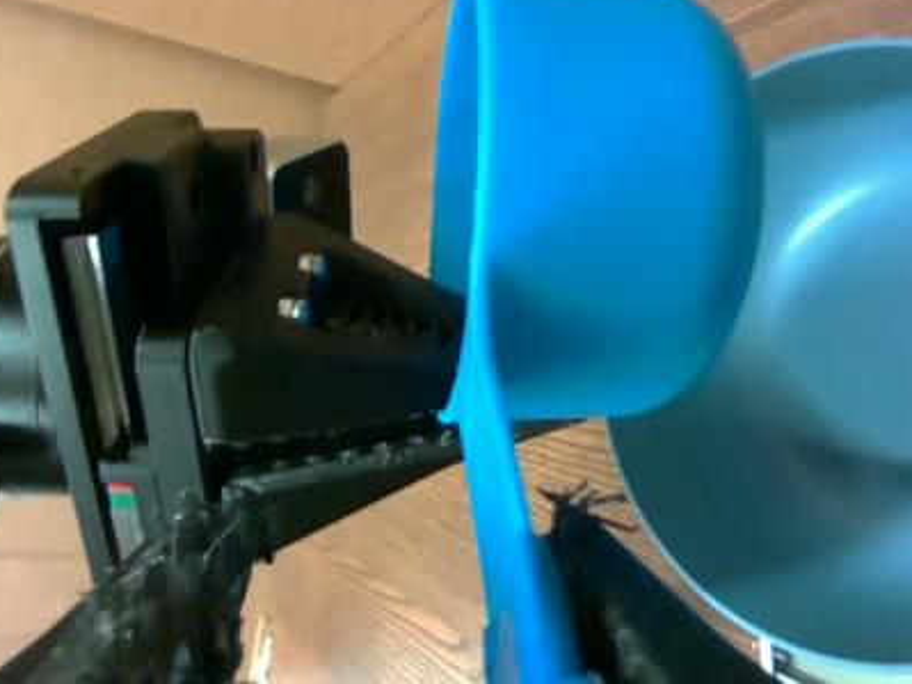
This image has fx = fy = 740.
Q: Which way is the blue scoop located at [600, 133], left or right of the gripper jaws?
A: Right, I think.
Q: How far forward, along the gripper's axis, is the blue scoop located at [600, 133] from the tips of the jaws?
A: About 3.1 cm along the axis.
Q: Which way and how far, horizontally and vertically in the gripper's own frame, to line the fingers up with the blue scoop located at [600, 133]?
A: The gripper should go 2.8 cm right and 4.5 cm up.
